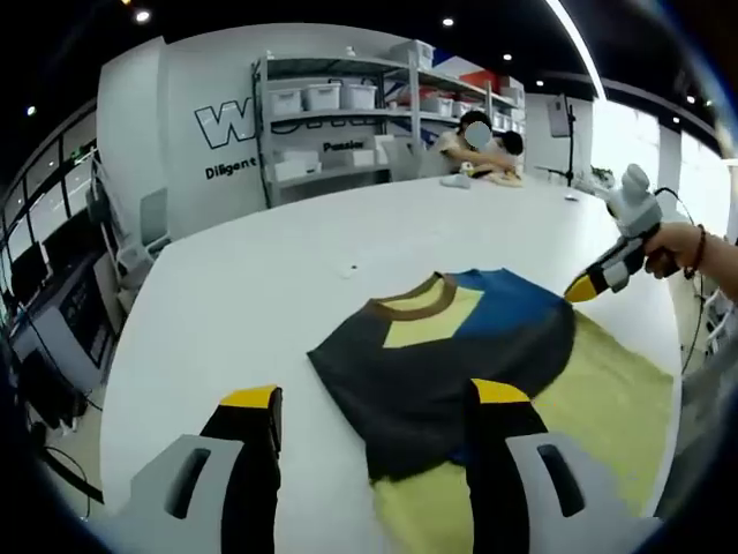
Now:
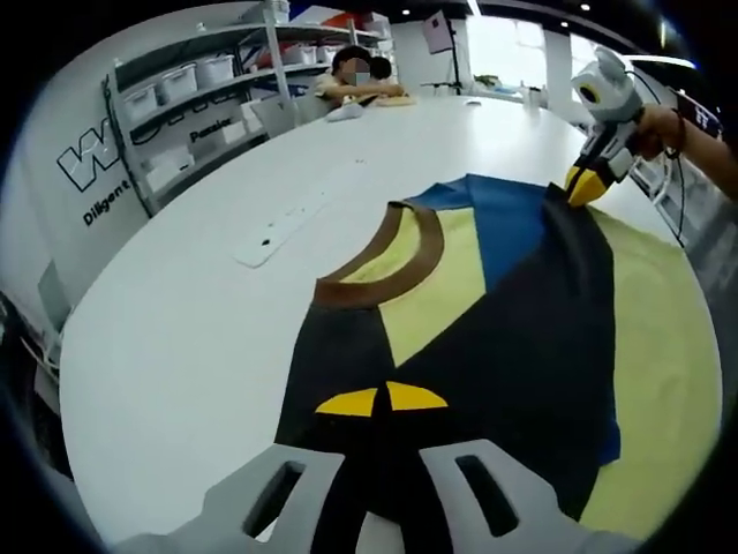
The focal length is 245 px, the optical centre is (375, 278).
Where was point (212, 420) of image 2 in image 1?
[230, 305]
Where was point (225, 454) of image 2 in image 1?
[229, 318]
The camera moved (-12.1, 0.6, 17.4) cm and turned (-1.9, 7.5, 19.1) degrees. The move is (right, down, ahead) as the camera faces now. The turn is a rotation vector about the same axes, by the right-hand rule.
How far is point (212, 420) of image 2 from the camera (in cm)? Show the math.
Match in image 1: (230, 305)
Lens distortion: too large to triangulate
Depth by eye ≈ 12.4 cm
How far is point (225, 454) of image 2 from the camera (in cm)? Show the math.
Match in image 1: (229, 318)
Lens distortion: too large to triangulate
Depth by eye ≈ 10.4 cm
